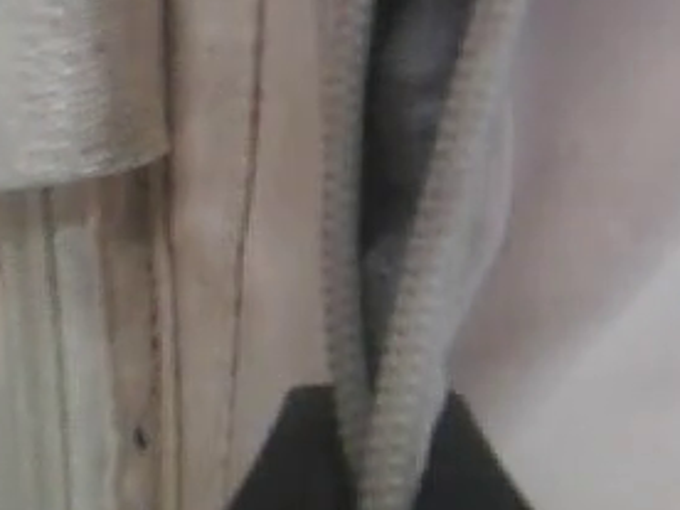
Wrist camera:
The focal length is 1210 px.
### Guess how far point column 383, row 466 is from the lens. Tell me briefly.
Looking through the camera, point column 383, row 466 is about 9.8cm away.

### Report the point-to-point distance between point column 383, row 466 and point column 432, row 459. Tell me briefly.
A straight line from point column 383, row 466 to point column 432, row 459 would be 0.5cm long.

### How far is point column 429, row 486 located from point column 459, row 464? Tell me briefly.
Going straight from point column 429, row 486 to point column 459, row 464 covers 0.4cm.

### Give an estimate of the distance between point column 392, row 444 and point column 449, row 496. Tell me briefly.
The distance of point column 392, row 444 from point column 449, row 496 is about 0.6cm.

